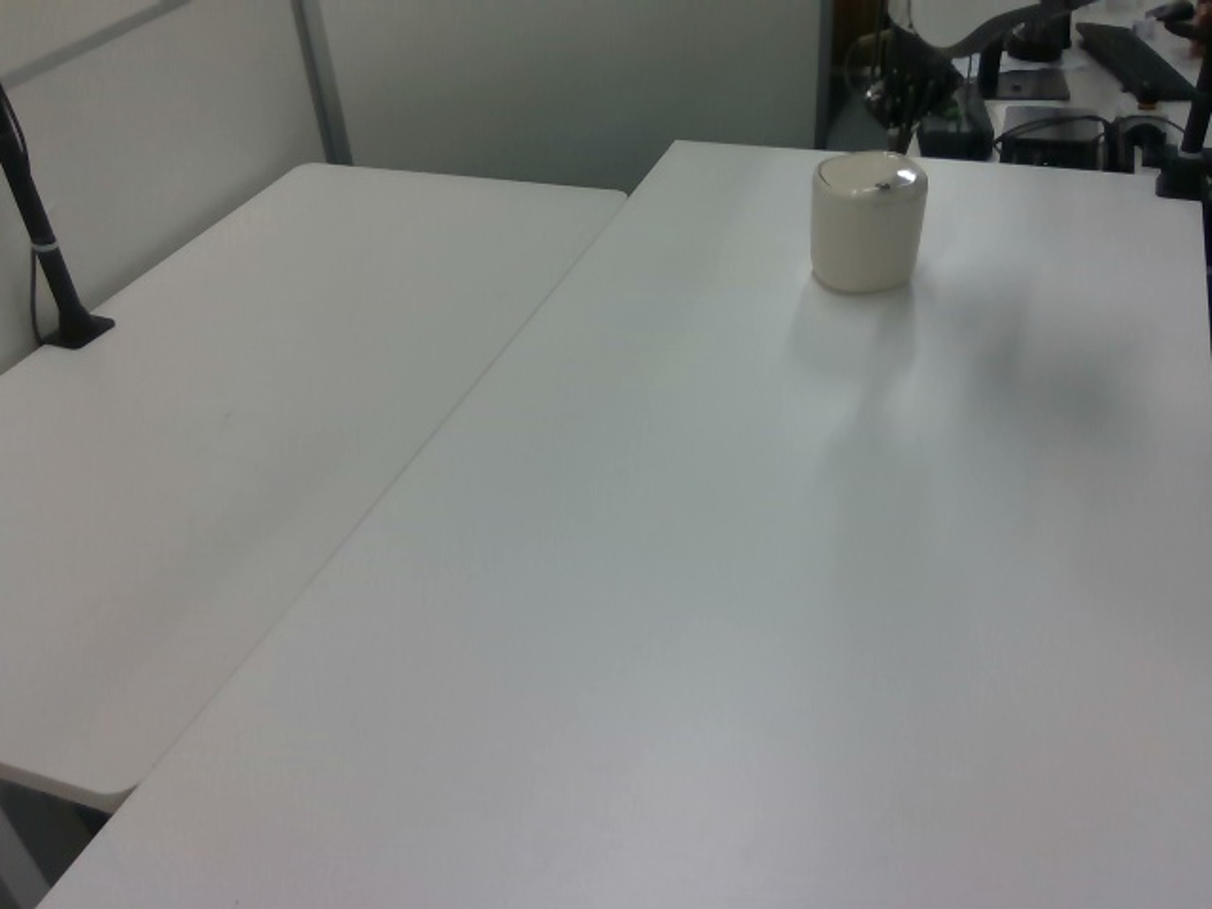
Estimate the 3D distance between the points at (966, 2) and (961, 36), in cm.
3.3
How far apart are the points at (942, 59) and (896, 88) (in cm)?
6.2
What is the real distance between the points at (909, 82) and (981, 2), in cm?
26.3
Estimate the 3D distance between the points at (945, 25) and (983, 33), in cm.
3.5
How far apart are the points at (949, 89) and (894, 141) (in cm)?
8.4
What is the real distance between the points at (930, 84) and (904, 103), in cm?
3.5
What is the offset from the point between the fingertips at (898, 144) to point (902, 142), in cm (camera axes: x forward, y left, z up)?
-1.8, 0.0, -0.2
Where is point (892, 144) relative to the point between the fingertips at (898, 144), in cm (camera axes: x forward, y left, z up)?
-1.5, 1.1, -0.4
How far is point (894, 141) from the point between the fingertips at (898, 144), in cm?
2.1
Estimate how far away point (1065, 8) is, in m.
1.005
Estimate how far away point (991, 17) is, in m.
1.054
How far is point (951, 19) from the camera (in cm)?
107.5
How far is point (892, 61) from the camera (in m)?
1.287
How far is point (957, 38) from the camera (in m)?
1.086
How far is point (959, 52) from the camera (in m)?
1.102
